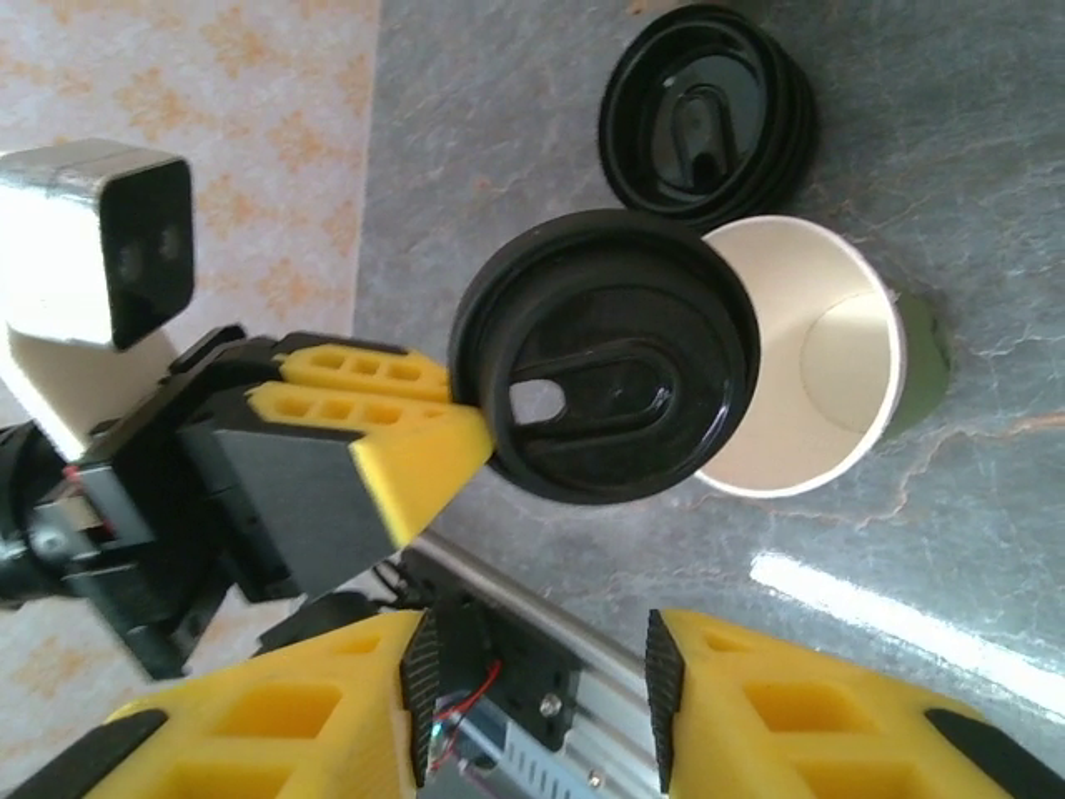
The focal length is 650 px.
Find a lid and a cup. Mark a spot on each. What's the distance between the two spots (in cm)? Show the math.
Lid: pixel (708, 115), depth: about 28.8 cm
Cup: pixel (856, 365), depth: about 28.4 cm
Gap across the image: about 12.8 cm
Depth gap = 28.8 - 28.4 = 0.4 cm
Total distance = sqrt(gap across the image^2 + depth gap^2) = sqrt(12.8^2 + 0.4^2) = 12.8 cm
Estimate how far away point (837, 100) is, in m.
0.292
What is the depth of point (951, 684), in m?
0.264
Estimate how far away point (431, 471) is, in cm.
17.3
